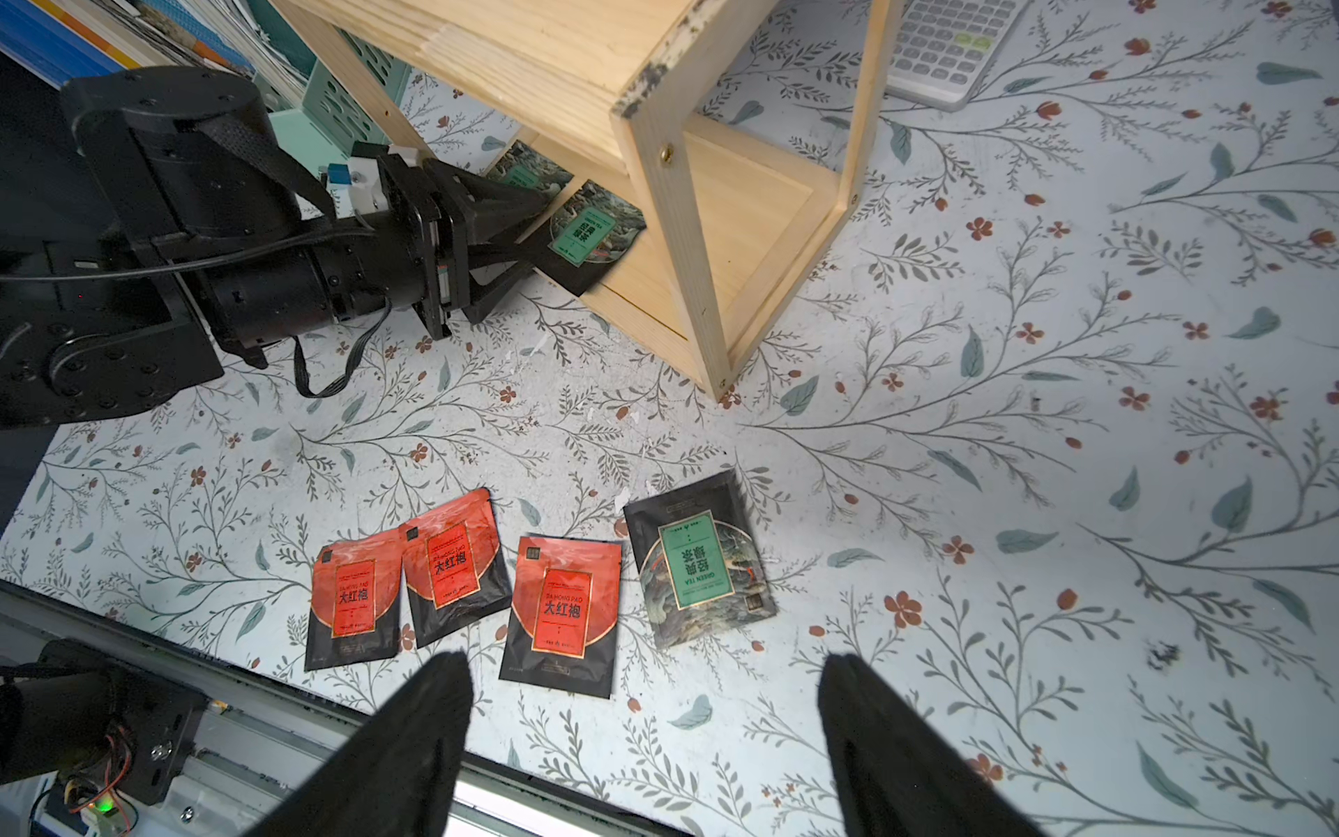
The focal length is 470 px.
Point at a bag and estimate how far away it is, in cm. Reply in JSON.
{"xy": [565, 600], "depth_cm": 32.3}
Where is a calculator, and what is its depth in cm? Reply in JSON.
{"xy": [950, 36], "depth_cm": 36.9}
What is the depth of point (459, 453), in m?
0.39
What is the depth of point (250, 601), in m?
0.39
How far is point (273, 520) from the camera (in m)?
0.41
